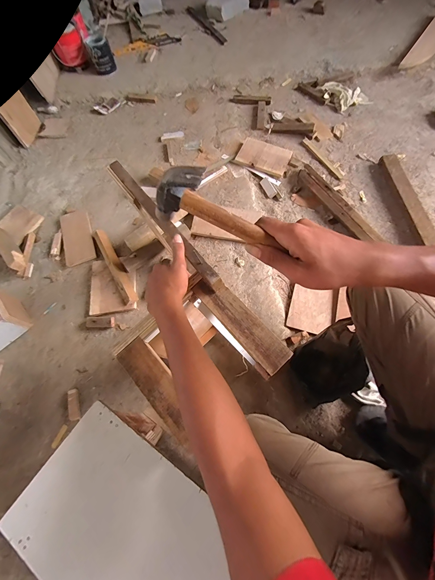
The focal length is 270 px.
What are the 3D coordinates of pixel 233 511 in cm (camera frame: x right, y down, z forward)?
(1.4, 19.9, 24.0)

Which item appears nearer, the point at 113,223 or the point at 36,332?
the point at 36,332

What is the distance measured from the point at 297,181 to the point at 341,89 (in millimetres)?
567

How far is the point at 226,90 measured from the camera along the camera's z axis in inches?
50.09

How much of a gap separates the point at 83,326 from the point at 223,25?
1747 mm

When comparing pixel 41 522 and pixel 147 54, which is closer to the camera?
pixel 41 522

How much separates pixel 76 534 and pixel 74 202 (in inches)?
39.70

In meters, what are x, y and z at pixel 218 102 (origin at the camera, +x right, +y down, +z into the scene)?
(0.004, -0.874, 1.250)

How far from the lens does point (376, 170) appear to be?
3.335 ft

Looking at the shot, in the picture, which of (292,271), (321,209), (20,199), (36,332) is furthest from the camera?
(20,199)

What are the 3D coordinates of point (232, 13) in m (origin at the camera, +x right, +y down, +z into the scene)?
(0.083, -1.559, 1.513)

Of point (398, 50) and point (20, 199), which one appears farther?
point (398, 50)

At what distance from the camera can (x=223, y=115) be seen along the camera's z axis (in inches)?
48.02

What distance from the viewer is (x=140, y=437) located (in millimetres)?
462

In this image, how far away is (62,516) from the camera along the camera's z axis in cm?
42.1

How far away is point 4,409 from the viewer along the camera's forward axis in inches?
29.19

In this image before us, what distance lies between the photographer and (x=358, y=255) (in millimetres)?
279

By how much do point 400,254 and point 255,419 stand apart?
0.308 metres

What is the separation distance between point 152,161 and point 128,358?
0.932 meters

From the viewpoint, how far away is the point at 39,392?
746 mm

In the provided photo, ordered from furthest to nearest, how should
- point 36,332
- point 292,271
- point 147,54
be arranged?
point 147,54 > point 36,332 > point 292,271

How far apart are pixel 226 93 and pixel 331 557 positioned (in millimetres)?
1567

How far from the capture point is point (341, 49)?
1.261 meters
